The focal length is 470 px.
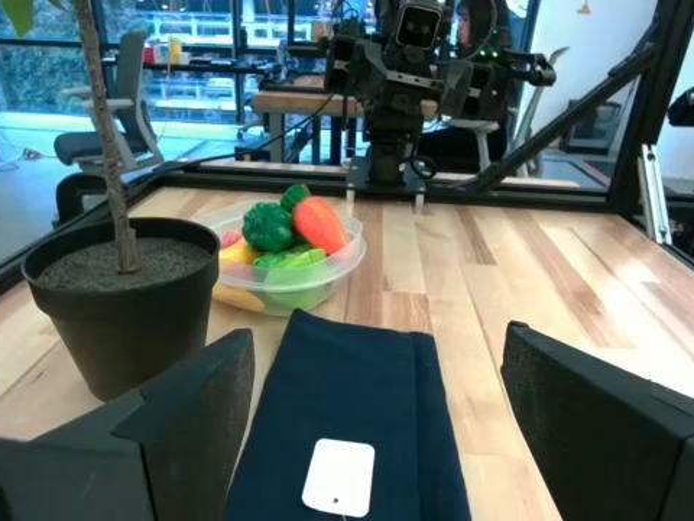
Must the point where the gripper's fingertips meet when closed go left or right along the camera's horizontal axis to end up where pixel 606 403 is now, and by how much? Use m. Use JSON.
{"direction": "right", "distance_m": 0.033}

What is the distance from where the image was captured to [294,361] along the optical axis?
0.344 m

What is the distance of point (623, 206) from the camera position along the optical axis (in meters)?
0.725

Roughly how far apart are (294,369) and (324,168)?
576mm

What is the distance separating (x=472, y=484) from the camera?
27.2cm

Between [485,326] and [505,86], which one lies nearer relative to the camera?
[485,326]

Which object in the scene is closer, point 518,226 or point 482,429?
point 482,429

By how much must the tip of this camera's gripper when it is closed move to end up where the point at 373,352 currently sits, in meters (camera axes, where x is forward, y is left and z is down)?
(0.253, -0.014, 0.051)

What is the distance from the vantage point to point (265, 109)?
6.683 ft

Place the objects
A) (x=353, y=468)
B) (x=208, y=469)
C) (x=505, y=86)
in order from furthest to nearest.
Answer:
1. (x=505, y=86)
2. (x=353, y=468)
3. (x=208, y=469)

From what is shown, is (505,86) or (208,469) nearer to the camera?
(208,469)

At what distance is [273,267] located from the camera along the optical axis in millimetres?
417

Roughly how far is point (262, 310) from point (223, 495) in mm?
336

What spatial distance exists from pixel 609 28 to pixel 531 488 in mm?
5042

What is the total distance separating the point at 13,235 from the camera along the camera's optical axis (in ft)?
9.012

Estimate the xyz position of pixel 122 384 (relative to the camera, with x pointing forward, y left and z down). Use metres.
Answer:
(0.302, 0.148, 0.082)

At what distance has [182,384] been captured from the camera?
0.075 meters

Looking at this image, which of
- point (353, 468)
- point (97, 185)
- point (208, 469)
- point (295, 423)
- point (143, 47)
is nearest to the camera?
point (208, 469)

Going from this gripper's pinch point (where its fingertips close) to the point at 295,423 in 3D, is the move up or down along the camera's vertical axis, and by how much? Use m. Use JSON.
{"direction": "down", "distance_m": 0.082}

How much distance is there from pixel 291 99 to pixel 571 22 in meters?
3.507

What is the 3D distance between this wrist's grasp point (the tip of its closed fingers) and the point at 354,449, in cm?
19.1

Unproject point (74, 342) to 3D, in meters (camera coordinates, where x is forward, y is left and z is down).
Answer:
(0.283, 0.169, 0.051)

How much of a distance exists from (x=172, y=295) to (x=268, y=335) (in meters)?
0.130

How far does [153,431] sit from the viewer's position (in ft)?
0.197

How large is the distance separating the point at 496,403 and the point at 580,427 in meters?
0.278

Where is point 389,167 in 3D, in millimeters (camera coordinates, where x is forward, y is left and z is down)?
(733, -65, -145)

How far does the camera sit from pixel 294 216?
0.452 m
